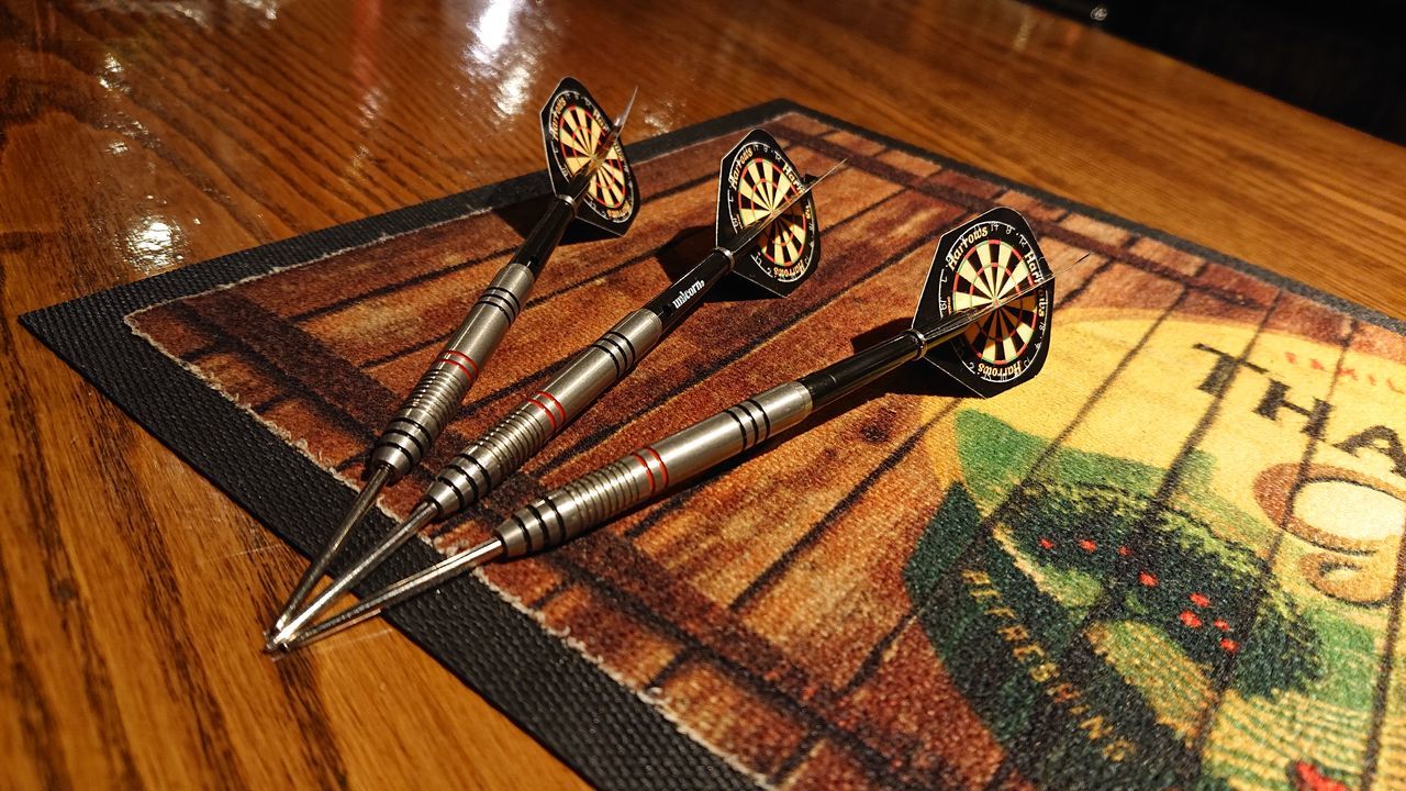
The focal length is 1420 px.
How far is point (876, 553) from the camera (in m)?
0.195
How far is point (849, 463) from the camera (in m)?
0.212
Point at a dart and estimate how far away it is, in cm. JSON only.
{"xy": [944, 331], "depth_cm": 22.6}
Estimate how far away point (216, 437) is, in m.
0.193
